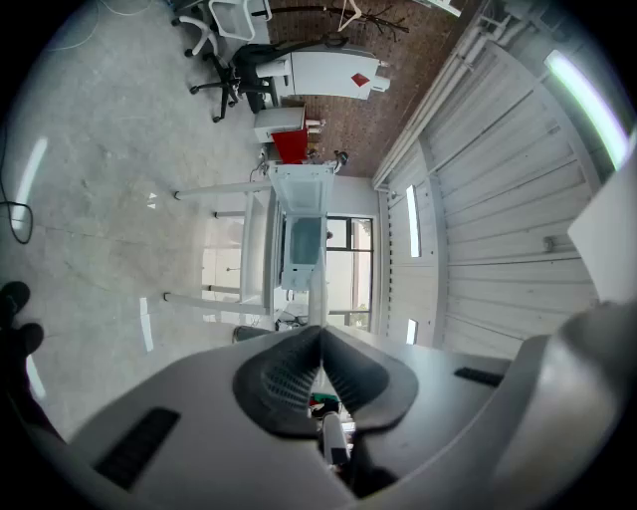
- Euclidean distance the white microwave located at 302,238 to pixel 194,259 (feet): 2.9
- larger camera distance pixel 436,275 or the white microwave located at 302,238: pixel 436,275
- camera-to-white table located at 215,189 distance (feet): 2.4
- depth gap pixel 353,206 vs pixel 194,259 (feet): 8.6
